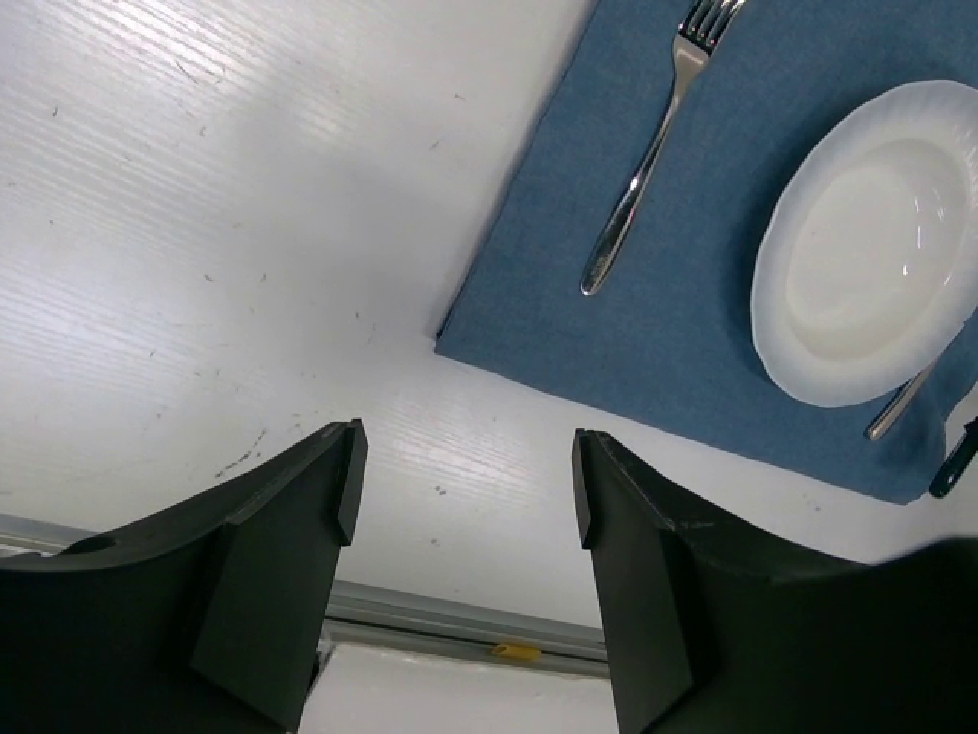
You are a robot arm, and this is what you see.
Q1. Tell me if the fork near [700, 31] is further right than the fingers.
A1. yes

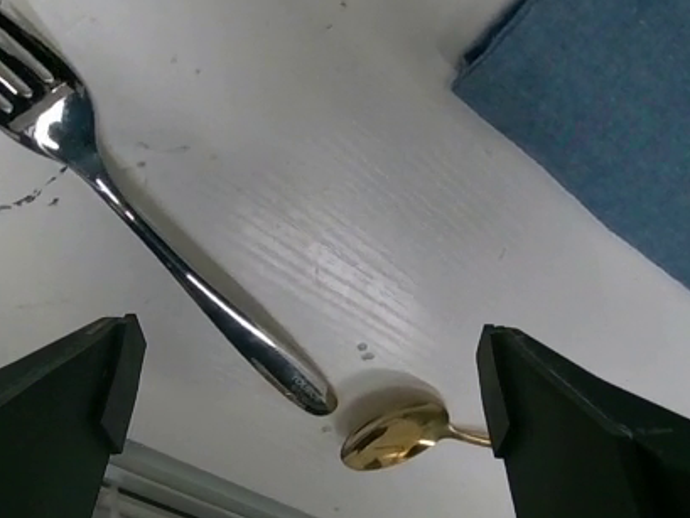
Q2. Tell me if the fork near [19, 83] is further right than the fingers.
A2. no

